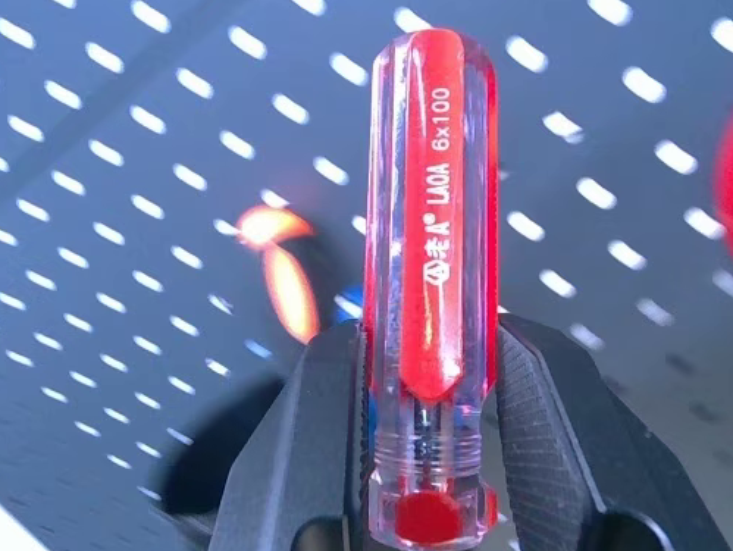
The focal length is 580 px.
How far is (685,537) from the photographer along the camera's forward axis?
5.5cm

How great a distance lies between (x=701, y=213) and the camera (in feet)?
0.540

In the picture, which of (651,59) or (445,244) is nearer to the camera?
(445,244)

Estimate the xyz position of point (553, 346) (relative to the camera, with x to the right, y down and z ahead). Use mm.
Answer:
(27, 10, 82)

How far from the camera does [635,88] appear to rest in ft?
0.512

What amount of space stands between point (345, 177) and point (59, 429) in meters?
0.198

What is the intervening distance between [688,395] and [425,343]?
146mm

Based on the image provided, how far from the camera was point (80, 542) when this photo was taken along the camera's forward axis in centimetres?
31.9

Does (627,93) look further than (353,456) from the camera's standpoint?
Yes

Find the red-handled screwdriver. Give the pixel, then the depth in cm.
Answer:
[428,265], 9.2 cm

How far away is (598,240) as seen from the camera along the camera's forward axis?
0.176 meters

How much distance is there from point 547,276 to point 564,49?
6.9 centimetres

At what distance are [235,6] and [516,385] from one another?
14.9 centimetres

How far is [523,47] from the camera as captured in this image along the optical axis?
16.0 centimetres

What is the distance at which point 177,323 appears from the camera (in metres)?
0.233

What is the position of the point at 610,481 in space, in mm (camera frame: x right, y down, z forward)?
(25, 22, 59)

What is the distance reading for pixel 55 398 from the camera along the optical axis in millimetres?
271

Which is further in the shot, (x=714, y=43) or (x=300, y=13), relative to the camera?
(x=300, y=13)
